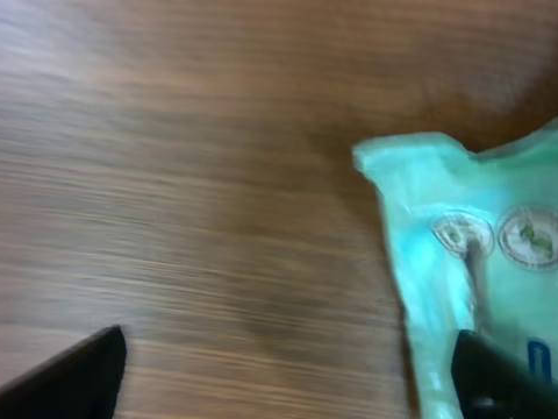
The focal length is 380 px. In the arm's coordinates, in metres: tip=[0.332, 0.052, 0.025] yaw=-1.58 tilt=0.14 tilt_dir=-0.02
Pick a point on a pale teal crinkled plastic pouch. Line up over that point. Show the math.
Pale teal crinkled plastic pouch: at (551, 198)
Where the gripper would land: (288, 277)
Gap right in the picture: about 0.069 m
Gap up in the picture: about 0.036 m
Picture right, in the arm's axes = (cos(yaw), sin(yaw)) = (cos(-1.58), sin(-1.58)) = (-0.009, -1.000)
Picture up, in the arm's axes = (-sin(yaw), cos(yaw)) = (1.000, -0.009)
Move = gap right * picture right + gap up * picture up = 0.069 * (-0.009, -1.000) + 0.036 * (1.000, -0.009) = (0.035, -0.069) m
New position = tip + move = (0.332, 0.052) + (0.035, -0.069) = (0.367, -0.017) m
Distance to move = sqrt(0.035^2 + (-0.069)^2) = 0.077 m
Lined up before moving (within 0.02 m)? 0.077 >= 0.02, so no
